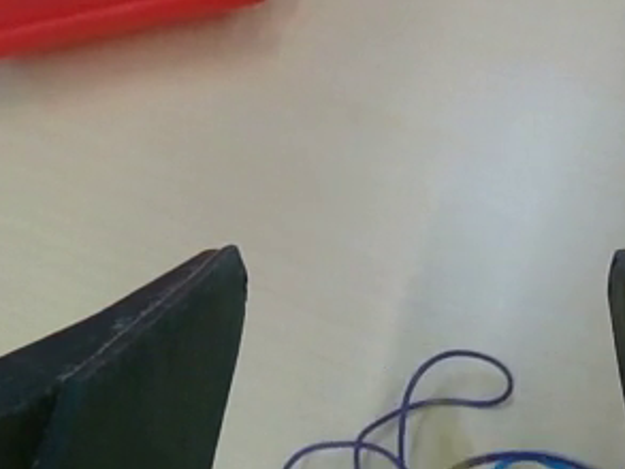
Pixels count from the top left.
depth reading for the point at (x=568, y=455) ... 259 millimetres
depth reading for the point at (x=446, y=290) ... 281 millimetres
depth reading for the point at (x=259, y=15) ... 324 millimetres
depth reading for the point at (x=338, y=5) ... 319 millimetres
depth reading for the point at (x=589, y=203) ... 278 millimetres
